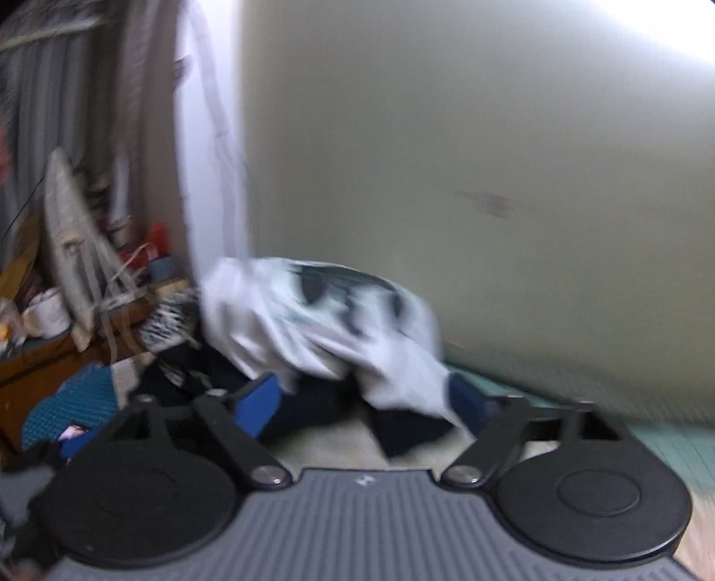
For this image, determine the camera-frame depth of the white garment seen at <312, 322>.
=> ~272 mm
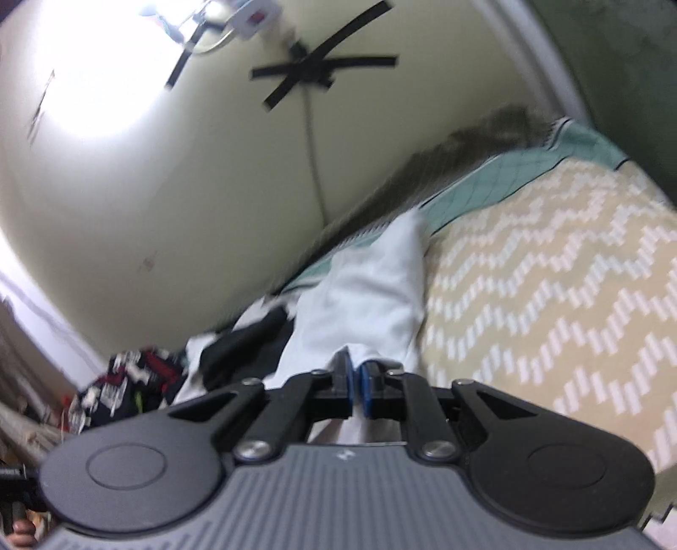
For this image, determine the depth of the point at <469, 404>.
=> ~72 mm
